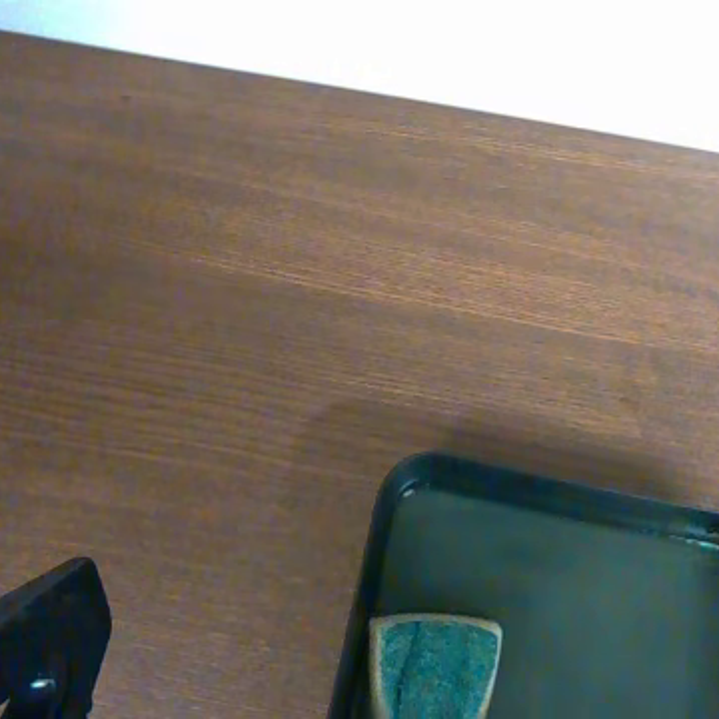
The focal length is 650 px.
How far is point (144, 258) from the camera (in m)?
0.355
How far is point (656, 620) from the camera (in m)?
0.294
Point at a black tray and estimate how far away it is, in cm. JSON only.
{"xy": [590, 602], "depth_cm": 29.5}
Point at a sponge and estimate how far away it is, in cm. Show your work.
Position in the image: (434, 666)
Endpoints: (368, 666), (498, 666)
Apparent size = 498 - 368 = 130 px
Physical size ≈ 5.2 cm
Depth = focal length × physical size / apparent size = 650 × 5.2 / 130 = 26.0 cm
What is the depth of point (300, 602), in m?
0.291
